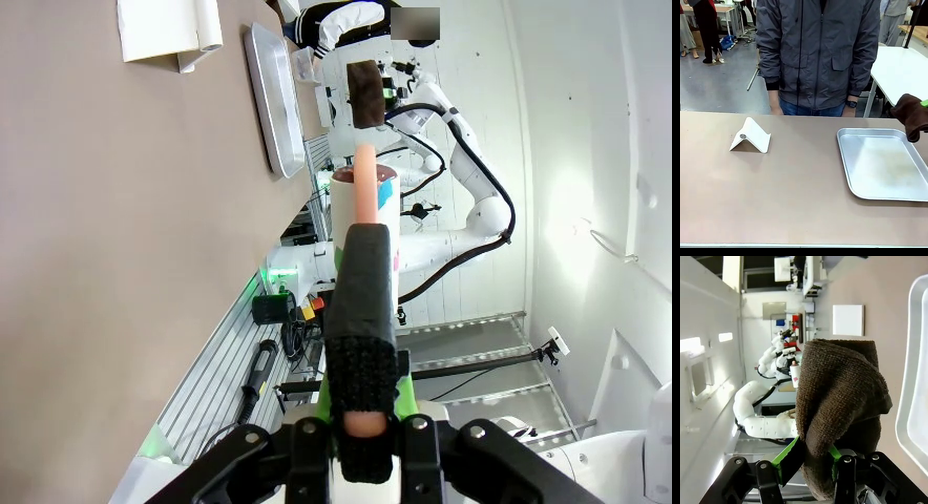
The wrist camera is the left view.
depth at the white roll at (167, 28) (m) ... 0.33
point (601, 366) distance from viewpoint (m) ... 2.36
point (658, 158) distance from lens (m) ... 1.50
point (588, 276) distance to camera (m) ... 2.54
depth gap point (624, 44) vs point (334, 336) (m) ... 1.40
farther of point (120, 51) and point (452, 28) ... point (452, 28)
